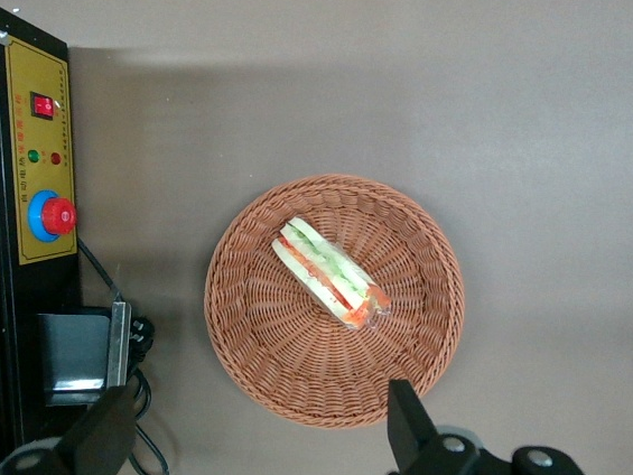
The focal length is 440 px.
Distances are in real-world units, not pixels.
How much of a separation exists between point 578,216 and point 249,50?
1.457ft

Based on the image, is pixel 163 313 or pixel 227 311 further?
pixel 163 313

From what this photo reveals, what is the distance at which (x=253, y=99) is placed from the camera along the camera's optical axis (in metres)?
0.530

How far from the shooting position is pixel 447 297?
485mm

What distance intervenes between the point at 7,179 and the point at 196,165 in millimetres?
194

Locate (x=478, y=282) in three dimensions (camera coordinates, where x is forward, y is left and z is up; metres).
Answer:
(0.530, -0.200, -0.056)

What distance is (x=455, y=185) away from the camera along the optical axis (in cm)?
52.1

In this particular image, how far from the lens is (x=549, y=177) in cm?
51.2

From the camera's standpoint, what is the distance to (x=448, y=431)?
551 mm

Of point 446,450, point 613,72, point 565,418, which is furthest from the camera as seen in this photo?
point 565,418

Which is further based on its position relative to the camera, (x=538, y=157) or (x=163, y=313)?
(x=163, y=313)

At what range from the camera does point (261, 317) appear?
1.767ft

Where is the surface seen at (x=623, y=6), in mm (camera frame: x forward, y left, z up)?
(489, -350, 264)

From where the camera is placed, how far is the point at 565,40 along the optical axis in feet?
1.630

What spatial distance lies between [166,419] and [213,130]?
383mm

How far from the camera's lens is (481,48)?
50.4cm

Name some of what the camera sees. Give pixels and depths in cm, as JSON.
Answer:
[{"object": "sandwich", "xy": [331, 272], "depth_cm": 43.5}, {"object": "basket", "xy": [259, 353], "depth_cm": 53.7}]

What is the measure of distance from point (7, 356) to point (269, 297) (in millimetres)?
277
